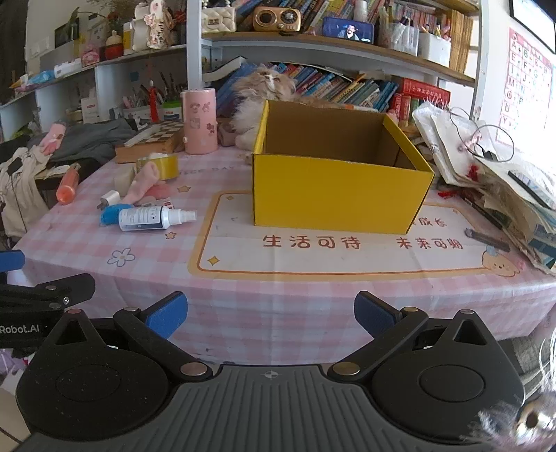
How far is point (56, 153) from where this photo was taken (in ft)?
1.93

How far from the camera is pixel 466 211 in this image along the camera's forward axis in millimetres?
456

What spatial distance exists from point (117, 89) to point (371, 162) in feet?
3.27

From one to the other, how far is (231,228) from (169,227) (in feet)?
0.30

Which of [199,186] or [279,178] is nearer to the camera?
[279,178]

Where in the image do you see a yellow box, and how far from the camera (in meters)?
[339,194], 0.317 meters

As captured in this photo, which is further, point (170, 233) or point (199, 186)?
point (199, 186)

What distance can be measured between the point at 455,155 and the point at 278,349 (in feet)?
2.04

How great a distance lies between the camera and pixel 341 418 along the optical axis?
0.04 meters

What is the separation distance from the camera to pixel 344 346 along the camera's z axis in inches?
12.89

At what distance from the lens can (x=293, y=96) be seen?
24.54 inches

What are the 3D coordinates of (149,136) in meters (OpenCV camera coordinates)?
(-0.320, -0.255, 0.613)

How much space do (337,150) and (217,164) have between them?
26.2 centimetres

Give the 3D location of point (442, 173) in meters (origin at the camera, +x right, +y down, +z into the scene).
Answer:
(0.405, -0.136, 0.499)

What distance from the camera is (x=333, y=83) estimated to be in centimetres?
72.1

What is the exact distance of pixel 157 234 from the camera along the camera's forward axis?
351mm

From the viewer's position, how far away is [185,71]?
867 mm

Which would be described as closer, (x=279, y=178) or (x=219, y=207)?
(x=279, y=178)
